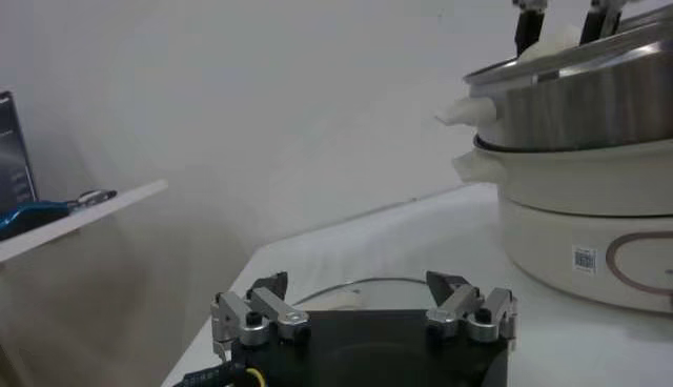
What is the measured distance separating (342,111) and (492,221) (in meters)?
0.35

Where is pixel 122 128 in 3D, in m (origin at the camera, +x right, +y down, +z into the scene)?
(-0.468, -0.146, 0.737)

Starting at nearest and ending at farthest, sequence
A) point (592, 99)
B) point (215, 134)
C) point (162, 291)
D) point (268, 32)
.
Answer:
point (592, 99) < point (268, 32) < point (215, 134) < point (162, 291)

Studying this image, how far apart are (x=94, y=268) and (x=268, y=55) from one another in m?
0.67

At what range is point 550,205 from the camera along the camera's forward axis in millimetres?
303

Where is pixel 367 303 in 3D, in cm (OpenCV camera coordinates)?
(3.4, 12.9, 42.0)

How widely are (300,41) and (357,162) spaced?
25.8 cm

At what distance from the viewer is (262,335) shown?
154mm

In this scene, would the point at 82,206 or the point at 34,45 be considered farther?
the point at 34,45

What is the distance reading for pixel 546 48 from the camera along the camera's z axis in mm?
305

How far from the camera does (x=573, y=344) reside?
0.28 metres

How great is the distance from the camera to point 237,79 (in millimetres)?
689

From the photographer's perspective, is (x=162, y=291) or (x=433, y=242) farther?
(x=162, y=291)

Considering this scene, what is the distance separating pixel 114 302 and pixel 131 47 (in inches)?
24.02

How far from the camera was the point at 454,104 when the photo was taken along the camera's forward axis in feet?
1.16

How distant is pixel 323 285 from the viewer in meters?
0.51

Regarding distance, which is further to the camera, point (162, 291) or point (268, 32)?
point (162, 291)

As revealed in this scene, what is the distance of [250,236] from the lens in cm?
78.0

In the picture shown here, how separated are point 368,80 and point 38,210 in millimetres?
559

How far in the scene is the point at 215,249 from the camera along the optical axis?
0.80 m

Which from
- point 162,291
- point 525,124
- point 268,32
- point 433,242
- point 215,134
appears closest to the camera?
point 525,124

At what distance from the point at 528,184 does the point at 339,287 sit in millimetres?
276

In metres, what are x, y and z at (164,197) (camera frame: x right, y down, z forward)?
(-0.394, 0.001, 0.772)
